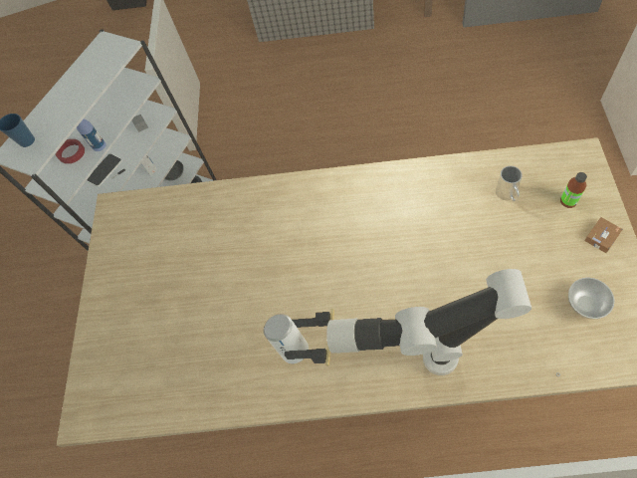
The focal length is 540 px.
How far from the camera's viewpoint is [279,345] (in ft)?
3.82

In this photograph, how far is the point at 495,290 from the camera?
1.09m

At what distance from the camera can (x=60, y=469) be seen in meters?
2.27

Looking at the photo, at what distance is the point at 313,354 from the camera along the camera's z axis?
1.15m

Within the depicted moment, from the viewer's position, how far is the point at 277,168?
2848 mm

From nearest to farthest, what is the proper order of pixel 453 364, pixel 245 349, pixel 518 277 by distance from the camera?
pixel 518 277
pixel 453 364
pixel 245 349

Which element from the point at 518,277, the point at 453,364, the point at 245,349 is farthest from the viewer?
the point at 245,349

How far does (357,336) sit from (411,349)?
116 mm

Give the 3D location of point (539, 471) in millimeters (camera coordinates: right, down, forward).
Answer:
(382, 401, 905)

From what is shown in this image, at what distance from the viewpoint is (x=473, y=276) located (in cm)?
158.8

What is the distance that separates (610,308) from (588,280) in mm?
96

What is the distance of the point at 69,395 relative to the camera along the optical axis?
1580 mm

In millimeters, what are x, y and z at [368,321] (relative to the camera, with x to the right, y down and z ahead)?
(107, 175, 1143)

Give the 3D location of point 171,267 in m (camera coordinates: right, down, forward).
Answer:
(-0.461, 0.090, 1.735)

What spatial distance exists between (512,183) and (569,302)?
0.39 m

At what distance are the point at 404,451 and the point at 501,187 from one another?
3.704 ft

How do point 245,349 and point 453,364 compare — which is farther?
point 245,349

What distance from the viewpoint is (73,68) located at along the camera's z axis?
2026 mm

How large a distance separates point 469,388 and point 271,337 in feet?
2.02

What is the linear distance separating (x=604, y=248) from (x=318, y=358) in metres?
0.97

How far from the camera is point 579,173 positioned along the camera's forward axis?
154.7cm

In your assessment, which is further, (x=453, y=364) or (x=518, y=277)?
(x=453, y=364)

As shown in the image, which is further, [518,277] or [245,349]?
[245,349]
